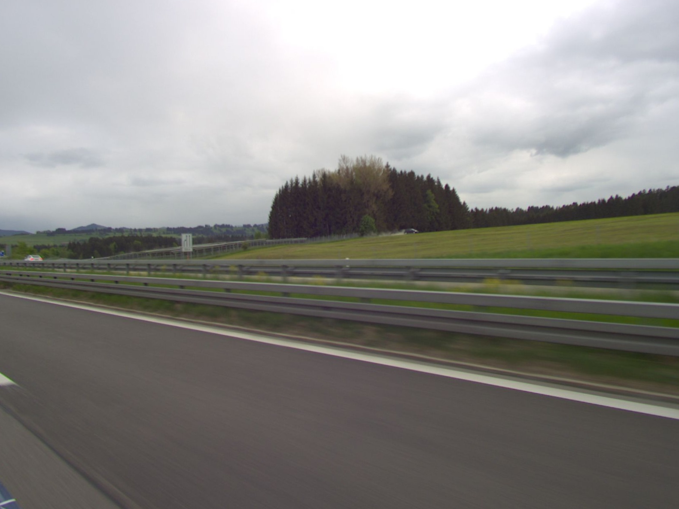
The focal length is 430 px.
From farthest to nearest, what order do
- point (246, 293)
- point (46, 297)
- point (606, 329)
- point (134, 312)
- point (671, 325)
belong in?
1. point (46, 297)
2. point (134, 312)
3. point (246, 293)
4. point (606, 329)
5. point (671, 325)

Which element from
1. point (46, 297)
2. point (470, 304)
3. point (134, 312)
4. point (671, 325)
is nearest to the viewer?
point (671, 325)

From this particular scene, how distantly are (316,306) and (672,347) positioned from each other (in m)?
5.15

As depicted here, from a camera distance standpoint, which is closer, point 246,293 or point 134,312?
point 246,293

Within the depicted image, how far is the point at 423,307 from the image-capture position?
6.59 metres

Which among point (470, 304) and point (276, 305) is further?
point (276, 305)

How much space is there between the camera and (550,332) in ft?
18.2

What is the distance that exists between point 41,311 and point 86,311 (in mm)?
1345

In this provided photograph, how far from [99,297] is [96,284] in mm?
652

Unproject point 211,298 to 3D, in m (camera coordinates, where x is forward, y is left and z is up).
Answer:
(10.00, 3.04, -1.01)

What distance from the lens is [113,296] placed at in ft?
42.5

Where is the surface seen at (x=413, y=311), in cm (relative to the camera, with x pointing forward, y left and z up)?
(676, -114, -86)

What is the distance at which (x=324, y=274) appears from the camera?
38.5 feet

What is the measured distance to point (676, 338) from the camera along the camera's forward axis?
491 centimetres

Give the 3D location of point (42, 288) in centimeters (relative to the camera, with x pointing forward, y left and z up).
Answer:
(1740, 1260, -138)

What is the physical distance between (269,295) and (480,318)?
4302 mm

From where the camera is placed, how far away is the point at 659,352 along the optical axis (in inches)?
203

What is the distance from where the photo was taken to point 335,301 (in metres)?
7.64

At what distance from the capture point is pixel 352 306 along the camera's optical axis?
741cm

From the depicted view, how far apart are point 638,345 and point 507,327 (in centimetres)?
140

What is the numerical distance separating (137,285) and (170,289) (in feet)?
10.8

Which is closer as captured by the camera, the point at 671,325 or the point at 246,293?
the point at 671,325

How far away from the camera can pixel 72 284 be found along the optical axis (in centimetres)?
1552
